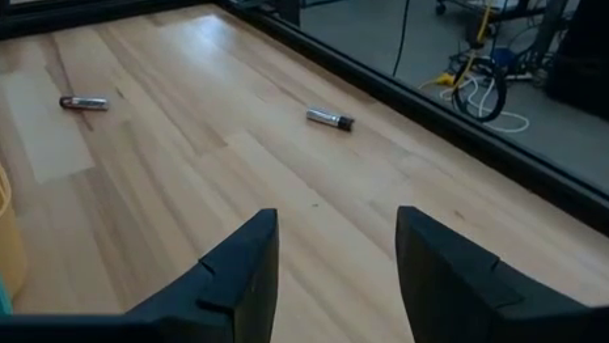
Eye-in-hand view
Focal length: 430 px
<question>gripper pushed 10 cm where it points... still short of the black-and-copper battery @ (321,117)?
A) Yes
B) No</question>
<answer>A) Yes</answer>
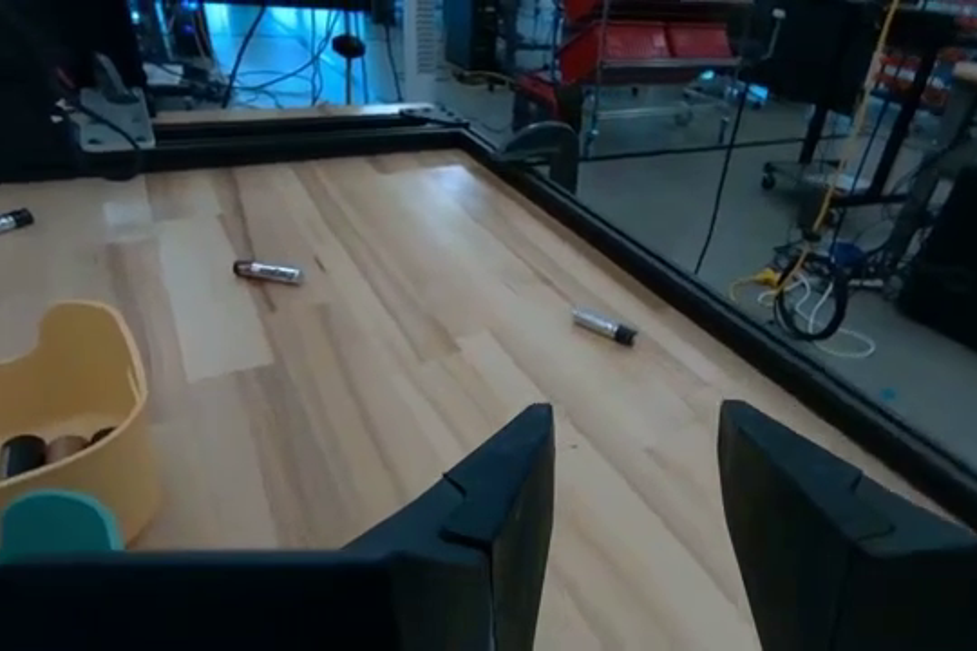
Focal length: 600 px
<question>gripper pushed 50 cm where it points... still short of the black-and-copper battery @ (252,270)?
A) No
B) Yes</question>
<answer>A) No</answer>
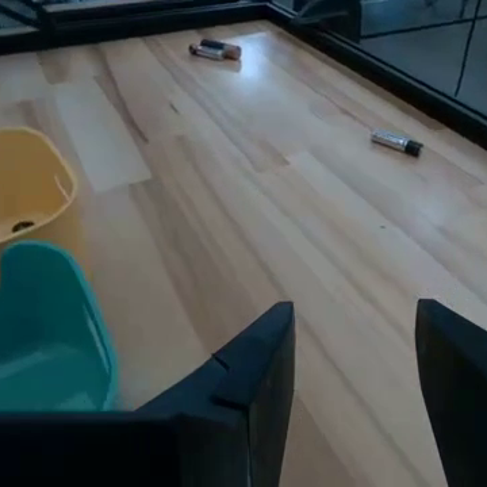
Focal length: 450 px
<question>gripper pushed 10 cm where it points... still short of the teal tray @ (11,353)?
A) No
B) Yes</question>
<answer>A) No</answer>
